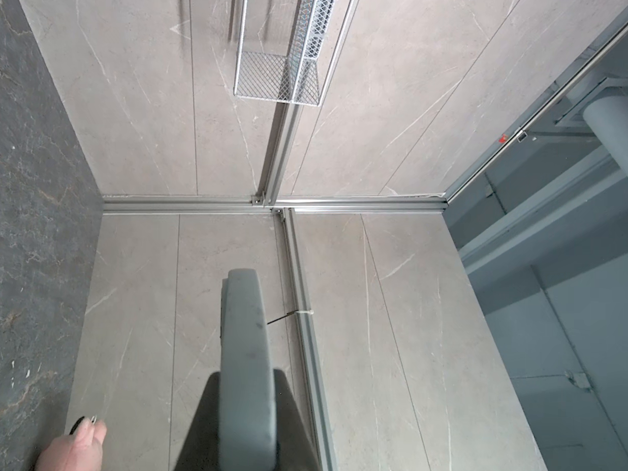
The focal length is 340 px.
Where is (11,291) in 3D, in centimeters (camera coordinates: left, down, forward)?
(37.9, 6.8, 37.2)

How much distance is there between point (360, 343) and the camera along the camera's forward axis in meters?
0.842

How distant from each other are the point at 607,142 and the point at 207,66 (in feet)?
6.501

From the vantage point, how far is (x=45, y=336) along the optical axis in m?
0.469

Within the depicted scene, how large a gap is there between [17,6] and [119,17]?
0.422 feet

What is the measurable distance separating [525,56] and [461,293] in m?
0.533

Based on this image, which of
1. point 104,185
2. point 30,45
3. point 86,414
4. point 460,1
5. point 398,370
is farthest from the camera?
point 398,370

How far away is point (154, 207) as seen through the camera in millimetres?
814

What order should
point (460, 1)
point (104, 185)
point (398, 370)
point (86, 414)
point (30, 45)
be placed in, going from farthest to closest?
point (398, 370), point (104, 185), point (86, 414), point (460, 1), point (30, 45)

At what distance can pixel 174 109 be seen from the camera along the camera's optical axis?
601 mm

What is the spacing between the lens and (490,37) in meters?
0.623

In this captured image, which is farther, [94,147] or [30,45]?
[94,147]

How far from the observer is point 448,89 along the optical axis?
70.7 cm

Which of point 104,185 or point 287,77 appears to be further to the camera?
point 104,185

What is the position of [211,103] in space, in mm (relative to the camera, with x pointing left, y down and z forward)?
(198, -237, 610)

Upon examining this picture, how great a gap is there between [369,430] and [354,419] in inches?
1.26

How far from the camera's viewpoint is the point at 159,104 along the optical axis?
22.97 inches

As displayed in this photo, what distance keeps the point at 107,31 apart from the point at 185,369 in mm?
612

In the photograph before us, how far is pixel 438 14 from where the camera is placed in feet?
1.838

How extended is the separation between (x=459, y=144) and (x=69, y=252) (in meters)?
0.870

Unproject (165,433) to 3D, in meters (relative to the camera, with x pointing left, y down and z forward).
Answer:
(0.290, 0.356, 0.649)

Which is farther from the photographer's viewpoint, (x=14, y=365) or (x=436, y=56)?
(x=436, y=56)

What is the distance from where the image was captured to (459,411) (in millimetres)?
839
